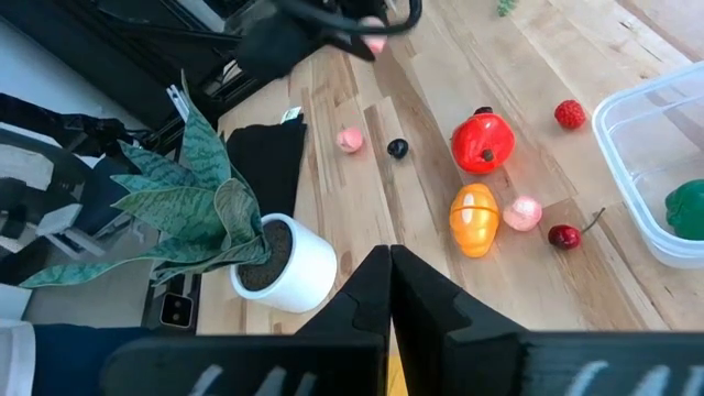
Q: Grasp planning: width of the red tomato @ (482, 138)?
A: 2.3 in
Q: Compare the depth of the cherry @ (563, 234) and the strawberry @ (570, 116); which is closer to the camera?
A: the cherry
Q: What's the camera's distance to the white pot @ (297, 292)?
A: 14.8 in
